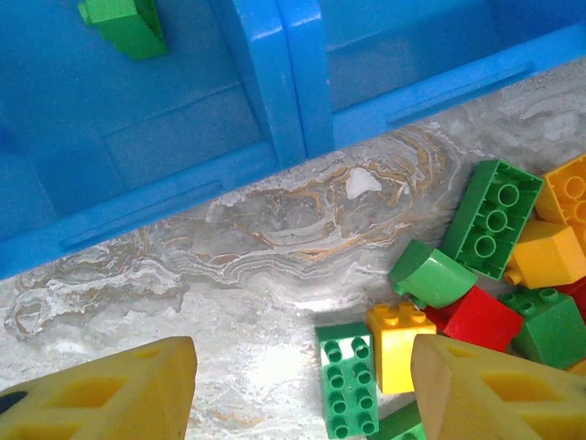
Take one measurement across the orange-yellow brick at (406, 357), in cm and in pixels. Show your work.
Actual span ≈ 4.6 cm
Opposite edges: (398, 308), (412, 390)
Apparent span = √((412 − 398)² + (390 − 308)²) = 83 px
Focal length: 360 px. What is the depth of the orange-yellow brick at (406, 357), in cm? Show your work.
Depth = focal length × actual span / apparent span = 360 × 4.6 / 83 = 20.0 cm
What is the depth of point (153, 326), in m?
0.217
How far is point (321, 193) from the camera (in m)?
0.217
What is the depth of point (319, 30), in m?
0.102
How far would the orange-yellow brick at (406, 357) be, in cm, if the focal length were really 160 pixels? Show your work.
Depth = focal length × actual span / apparent span = 160 × 4.6 / 83 = 8.9 cm
